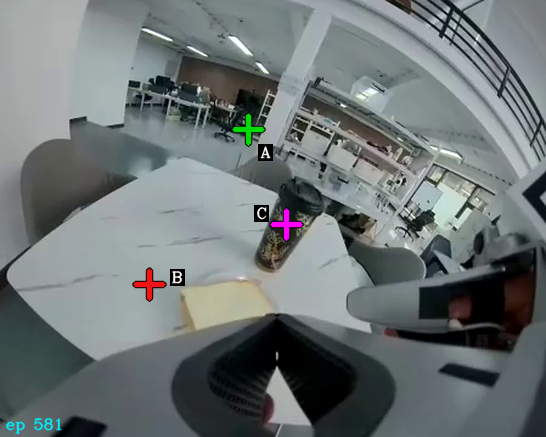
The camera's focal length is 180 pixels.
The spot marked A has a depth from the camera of 521.3 cm.
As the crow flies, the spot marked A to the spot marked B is 570.4 cm.
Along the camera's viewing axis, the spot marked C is 32.7 cm out.
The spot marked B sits 26.6 cm from the camera.
